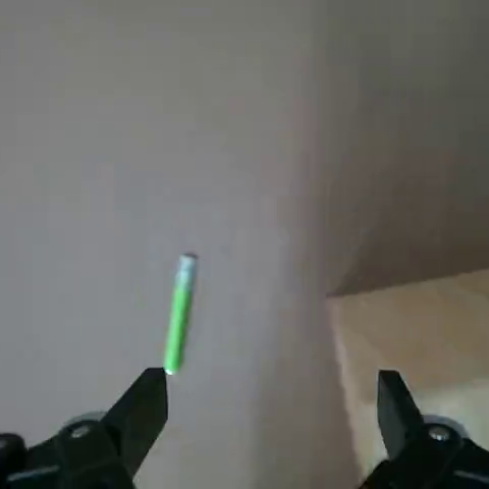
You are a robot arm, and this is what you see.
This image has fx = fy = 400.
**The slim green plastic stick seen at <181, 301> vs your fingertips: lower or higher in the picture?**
higher

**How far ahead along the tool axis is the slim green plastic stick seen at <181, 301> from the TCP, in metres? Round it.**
0.25 metres

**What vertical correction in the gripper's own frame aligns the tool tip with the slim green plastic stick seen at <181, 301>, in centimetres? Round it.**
3 centimetres down

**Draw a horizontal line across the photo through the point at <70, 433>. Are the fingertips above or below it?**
above

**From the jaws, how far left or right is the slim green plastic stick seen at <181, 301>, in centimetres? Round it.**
11 centimetres to the left

